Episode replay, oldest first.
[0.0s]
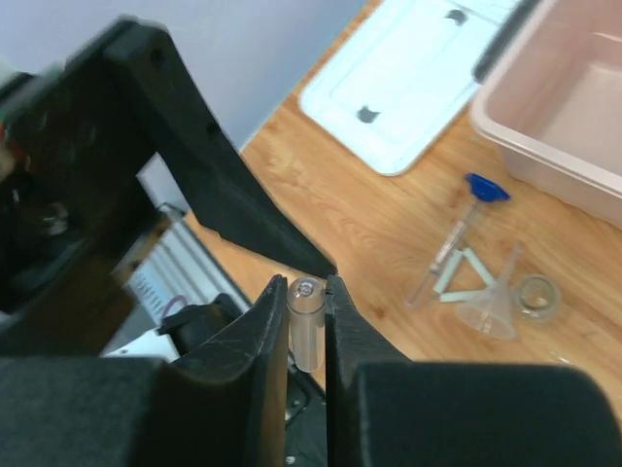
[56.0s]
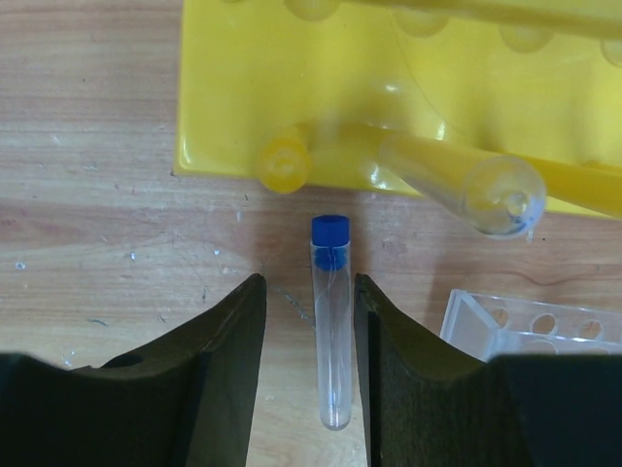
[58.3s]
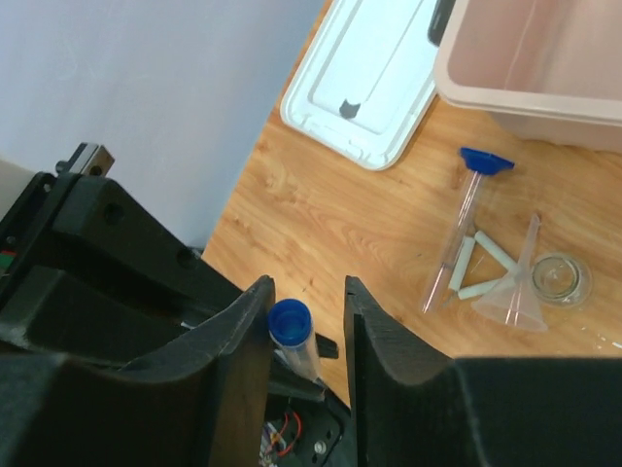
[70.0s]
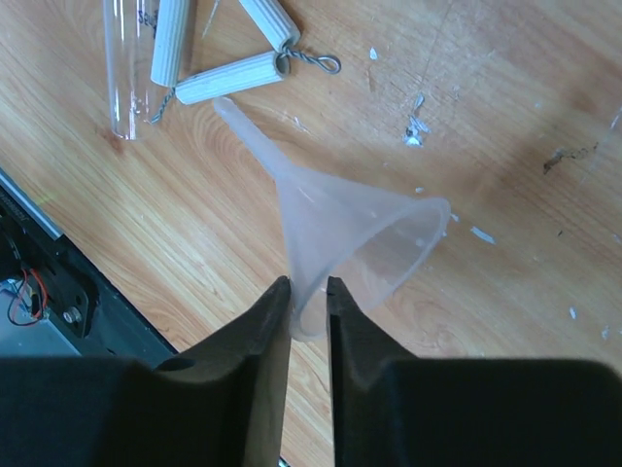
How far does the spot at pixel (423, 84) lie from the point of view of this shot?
13.0 cm
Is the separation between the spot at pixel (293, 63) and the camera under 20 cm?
yep
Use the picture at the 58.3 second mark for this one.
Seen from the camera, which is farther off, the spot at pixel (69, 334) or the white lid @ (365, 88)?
the white lid @ (365, 88)
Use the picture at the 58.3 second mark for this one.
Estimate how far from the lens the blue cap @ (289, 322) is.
12.8 cm
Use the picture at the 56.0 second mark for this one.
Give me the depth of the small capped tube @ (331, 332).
15.9 cm
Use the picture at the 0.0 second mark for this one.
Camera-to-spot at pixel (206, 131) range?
16.2 cm
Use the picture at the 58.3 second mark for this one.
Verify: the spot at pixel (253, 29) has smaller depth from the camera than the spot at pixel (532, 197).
nope
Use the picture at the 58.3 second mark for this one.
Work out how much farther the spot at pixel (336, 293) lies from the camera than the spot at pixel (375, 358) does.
43.3 cm
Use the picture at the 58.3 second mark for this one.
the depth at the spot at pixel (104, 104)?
53.4 cm
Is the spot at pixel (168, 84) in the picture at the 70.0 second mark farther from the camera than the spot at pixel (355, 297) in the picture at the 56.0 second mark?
yep
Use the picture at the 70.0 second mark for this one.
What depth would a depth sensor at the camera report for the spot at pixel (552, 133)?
11.6 cm
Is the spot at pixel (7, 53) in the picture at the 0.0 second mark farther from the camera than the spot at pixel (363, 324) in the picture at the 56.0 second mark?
yep
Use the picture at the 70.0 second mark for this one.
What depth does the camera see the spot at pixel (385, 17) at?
12.8 cm
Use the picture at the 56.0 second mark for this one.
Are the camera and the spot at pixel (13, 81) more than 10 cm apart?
yep
